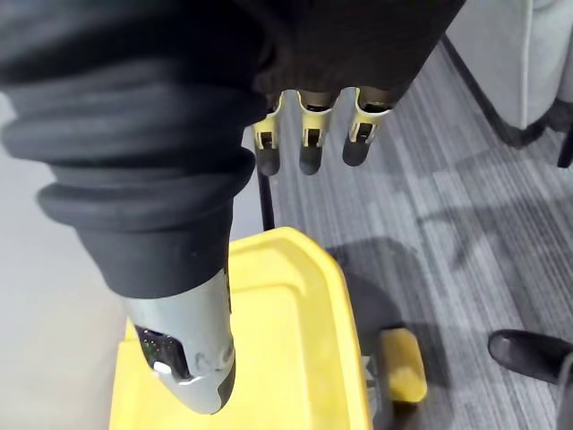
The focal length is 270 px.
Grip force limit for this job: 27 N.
Q1. distance from camera to point (x=222, y=129) in mm? Tell me briefly.
A1. Looks like 45 mm.

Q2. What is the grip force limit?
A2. The grip force limit is 27 N.

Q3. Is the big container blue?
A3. No, the big container is yellow.

Q4. Is the point at (x=277, y=340) in excess of 100 mm from the lens?
A4. Yes

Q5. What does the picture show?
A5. A robot hand with dark, ribbed covering and a pale fingertip is above a yellow container, with a grey striped floor alongside.

Q6. If you stretched a string from the point at (x=277, y=340) straight to point (x=28, y=403), how long would it be in mm? Tell me briefly.
A6. That's roughly 297 mm.

